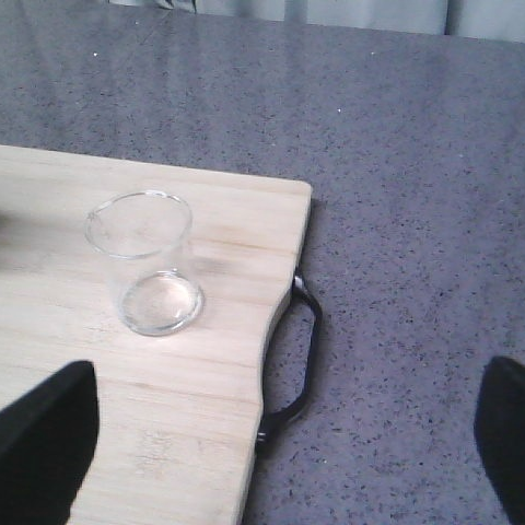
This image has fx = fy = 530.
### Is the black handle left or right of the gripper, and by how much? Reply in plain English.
My estimate is 1.1 cm left.

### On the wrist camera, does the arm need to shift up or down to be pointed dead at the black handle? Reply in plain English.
Head down to aim at the black handle.

